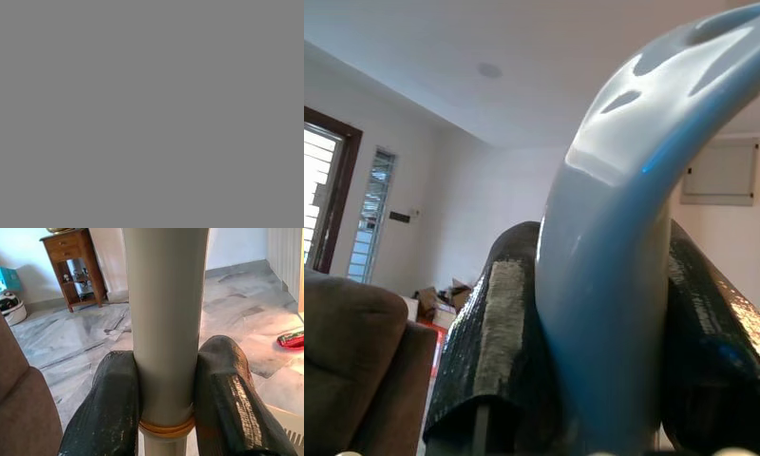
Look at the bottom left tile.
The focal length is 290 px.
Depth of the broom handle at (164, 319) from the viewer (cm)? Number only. 7.6
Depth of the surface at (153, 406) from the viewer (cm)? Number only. 9.2
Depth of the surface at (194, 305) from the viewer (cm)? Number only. 7.8
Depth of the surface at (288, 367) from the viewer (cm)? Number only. 133.8
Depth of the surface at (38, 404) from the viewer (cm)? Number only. 93.0
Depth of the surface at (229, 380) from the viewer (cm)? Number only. 7.8
